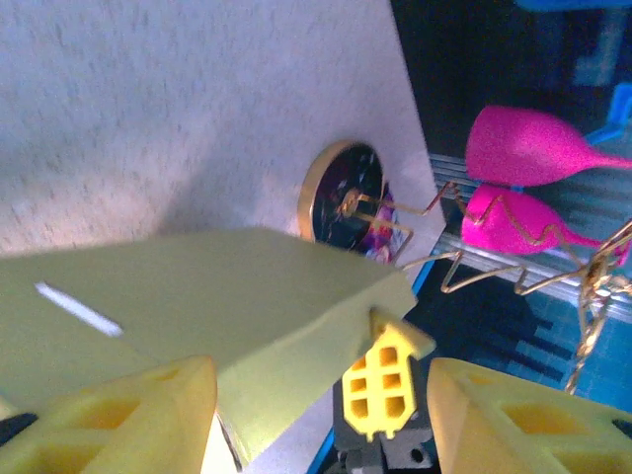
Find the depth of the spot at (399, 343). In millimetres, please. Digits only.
196
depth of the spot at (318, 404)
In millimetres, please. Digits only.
654
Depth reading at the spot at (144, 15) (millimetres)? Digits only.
265
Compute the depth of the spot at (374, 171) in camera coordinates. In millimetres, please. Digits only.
518
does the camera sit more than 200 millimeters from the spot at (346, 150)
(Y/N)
Y
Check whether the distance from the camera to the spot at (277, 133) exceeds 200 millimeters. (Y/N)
Y
